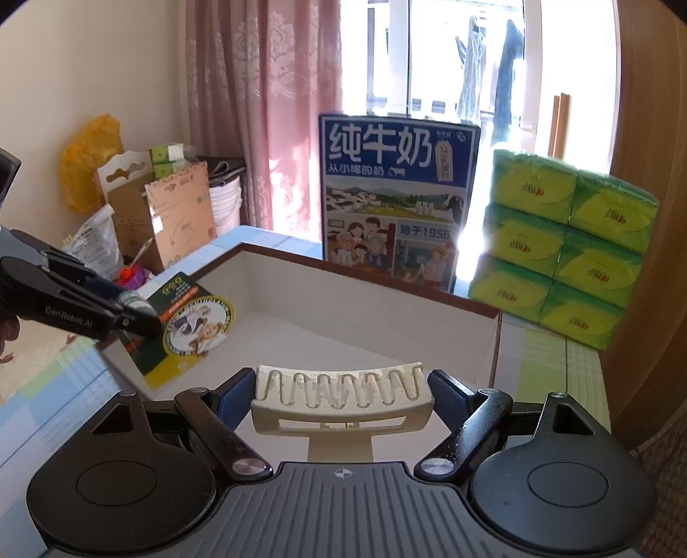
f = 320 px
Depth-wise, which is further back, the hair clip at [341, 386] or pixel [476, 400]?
The hair clip at [341, 386]

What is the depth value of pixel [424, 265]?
Roughly 0.488 metres

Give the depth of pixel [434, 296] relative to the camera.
Roughly 0.323 metres

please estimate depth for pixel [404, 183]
Roughly 0.423 metres

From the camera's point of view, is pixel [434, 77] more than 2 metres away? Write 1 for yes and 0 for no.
0

